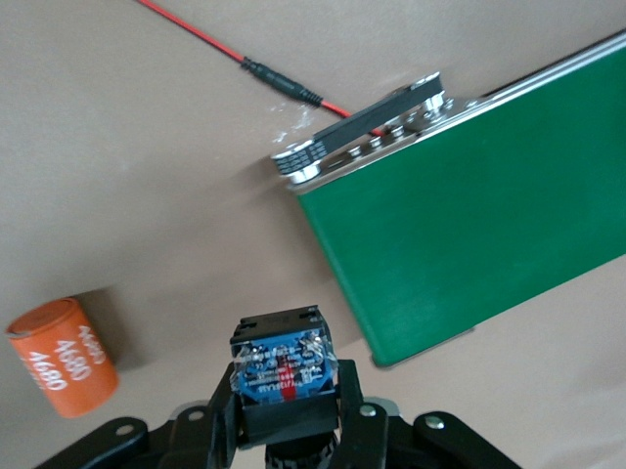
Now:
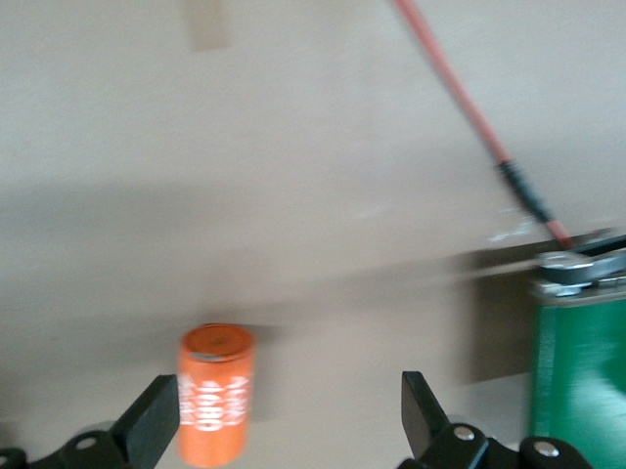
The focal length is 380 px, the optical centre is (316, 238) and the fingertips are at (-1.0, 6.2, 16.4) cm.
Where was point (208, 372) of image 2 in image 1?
[28, 346]
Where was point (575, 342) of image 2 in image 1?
[342, 217]
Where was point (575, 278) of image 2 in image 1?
[302, 161]
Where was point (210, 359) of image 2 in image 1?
[24, 335]
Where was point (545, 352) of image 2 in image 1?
[321, 237]
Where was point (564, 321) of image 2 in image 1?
[320, 203]
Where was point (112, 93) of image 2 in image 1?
out of view
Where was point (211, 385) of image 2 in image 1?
[36, 355]
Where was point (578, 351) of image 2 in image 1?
[351, 224]
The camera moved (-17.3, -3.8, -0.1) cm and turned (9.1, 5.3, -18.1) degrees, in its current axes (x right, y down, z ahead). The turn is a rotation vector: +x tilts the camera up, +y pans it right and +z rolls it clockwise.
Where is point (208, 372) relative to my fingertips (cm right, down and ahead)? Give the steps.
Same point in image 1: (28, 346)
Lens distortion: small
Without the rotation = (28, 346) rotated by (-9.1, -5.3, 18.1) degrees = (-78, 310)
Parallax in x = -78 - 208 = -286 px
Pixels from centre = -78 - 316 = -394 px
Depth = (focal length * move right - pixels from centre * move ahead) / parallax = (380 * (-17.3) - (-394) * (-0.1)) / (-286) = (-6574 - 39.4) / (-286) = -6613.4 / (-286) = 23.1 cm
Right of the camera = (x - centre x) * depth / focal length = (208 - 316) * 23.1 / 380 = -6.6 cm
Down from the camera = (y - centre y) * depth / focal length = (372 - 238) * 23.1 / 380 = 8.1 cm
From the fingertips = (right, down, depth) - fingertips = (-6.6, 8.1, 23.1) - (-1.0, 6.2, 16.4) = (-5.6, 1.9, 6.7) cm
Between the fingers? no
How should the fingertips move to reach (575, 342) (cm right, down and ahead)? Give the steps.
Same point in image 1: (342, 217)
Lens distortion: small
Without the rotation = (342, 217) rotated by (-9.1, -5.3, 18.1) degrees = (303, 280)
Parallax in x = 303 - 575 = -272 px
Pixels from centre = 303 - 316 = -13 px
Depth = (focal length * move right - pixels from centre * move ahead) / parallax = (380 * (-17.3) - (-13) * (-0.1)) / (-272) = (-6574 - 1.3) / (-272) = -6575.3 / (-272) = 24.2 cm
Right of the camera ≈ 16.7 cm
Down from the camera ≈ 6.7 cm
From the fingertips = (right, down, depth) - fingertips = (16.7, 6.7, 24.2) - (-1.0, 6.2, 16.4) = (17.7, 0.5, 7.8) cm
Between the fingers? no
